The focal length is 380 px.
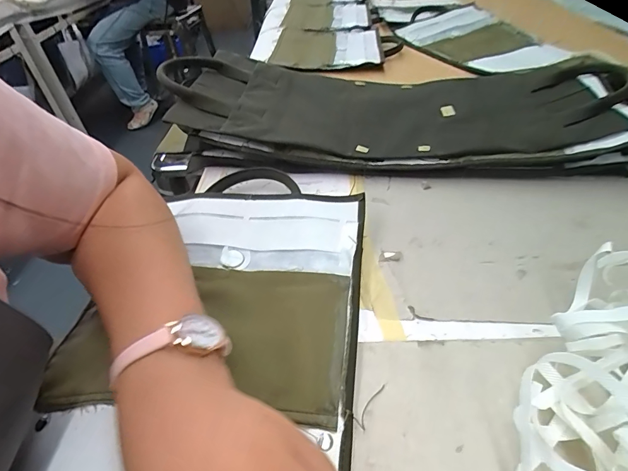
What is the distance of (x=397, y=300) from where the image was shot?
0.318 meters

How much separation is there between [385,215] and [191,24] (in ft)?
8.554

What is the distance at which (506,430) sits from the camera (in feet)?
0.779

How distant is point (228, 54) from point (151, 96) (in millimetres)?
2082

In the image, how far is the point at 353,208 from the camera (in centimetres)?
37.5

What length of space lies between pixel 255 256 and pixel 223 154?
0.561ft

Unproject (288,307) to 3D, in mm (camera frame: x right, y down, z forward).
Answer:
(-20, 59, 314)

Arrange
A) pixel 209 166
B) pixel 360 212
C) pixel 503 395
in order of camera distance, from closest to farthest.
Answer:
1. pixel 503 395
2. pixel 360 212
3. pixel 209 166

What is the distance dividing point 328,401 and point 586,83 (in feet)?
1.774

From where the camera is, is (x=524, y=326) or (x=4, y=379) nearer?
(x=4, y=379)

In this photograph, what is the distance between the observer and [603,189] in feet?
1.360

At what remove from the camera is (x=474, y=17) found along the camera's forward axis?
35.12 inches

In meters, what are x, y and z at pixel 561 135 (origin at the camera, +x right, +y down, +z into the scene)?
(0.284, -0.114, 0.428)

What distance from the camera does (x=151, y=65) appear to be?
2.498 meters

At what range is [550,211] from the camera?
39.1 centimetres

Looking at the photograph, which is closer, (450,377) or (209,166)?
(450,377)

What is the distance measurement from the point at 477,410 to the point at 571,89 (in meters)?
0.469

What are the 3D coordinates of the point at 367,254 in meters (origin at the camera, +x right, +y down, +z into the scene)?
(0.050, 0.018, 0.353)

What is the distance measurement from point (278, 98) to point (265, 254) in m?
0.285

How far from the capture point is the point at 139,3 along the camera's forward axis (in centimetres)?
208.3

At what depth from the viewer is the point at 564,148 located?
418 mm

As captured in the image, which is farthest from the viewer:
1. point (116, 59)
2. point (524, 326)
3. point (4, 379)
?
point (116, 59)

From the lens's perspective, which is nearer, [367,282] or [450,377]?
[450,377]
